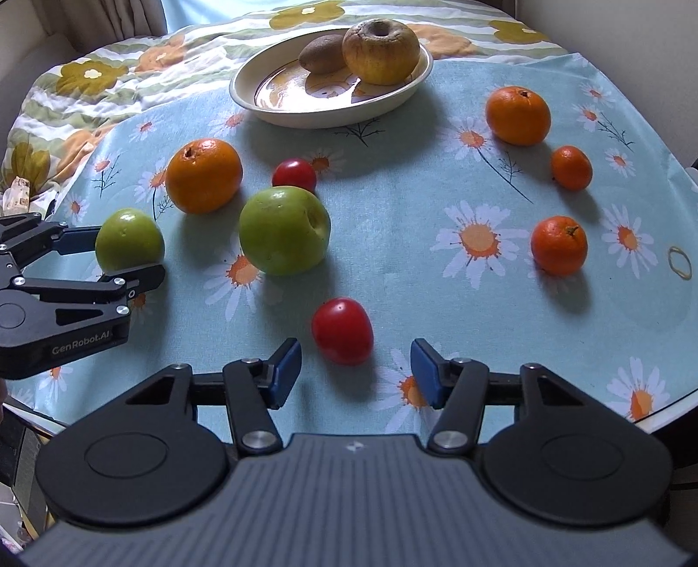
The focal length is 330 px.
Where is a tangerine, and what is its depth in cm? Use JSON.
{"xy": [558, 239], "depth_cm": 16.7}
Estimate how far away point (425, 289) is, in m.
0.190
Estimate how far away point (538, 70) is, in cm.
31.1
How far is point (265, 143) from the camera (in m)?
0.268
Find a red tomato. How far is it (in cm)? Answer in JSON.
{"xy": [343, 331], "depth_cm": 15.9}
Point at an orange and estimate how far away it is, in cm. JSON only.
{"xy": [204, 174], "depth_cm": 20.3}
